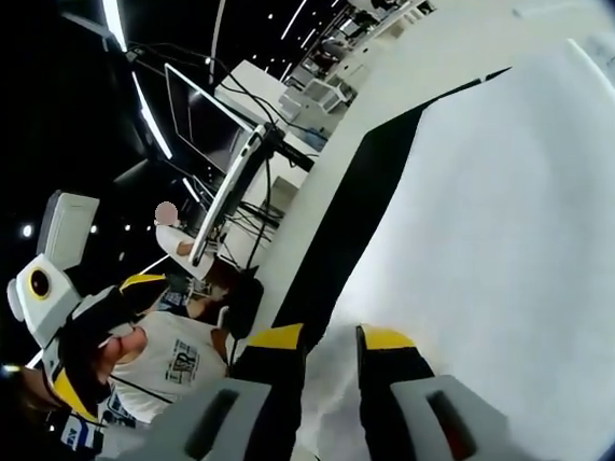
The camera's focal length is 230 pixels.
Q: From where this photo was taken, how far away is the spot at pixel (390, 301) in metres?
A: 0.120
Q: The spot at pixel (415, 245) or the spot at pixel (375, 246), farther from camera?
A: spot at pixel (375, 246)
Q: Is the spot at pixel (180, 130) set back farther from the camera than the spot at pixel (514, 171)? Yes or no?
A: yes
Q: Let me check the distance from the spot at pixel (415, 245) to the spot at pixel (375, 246). (in metres)
A: 0.038
Q: Need depth of the spot at pixel (304, 402) from the camera. (in metres)
A: 0.128
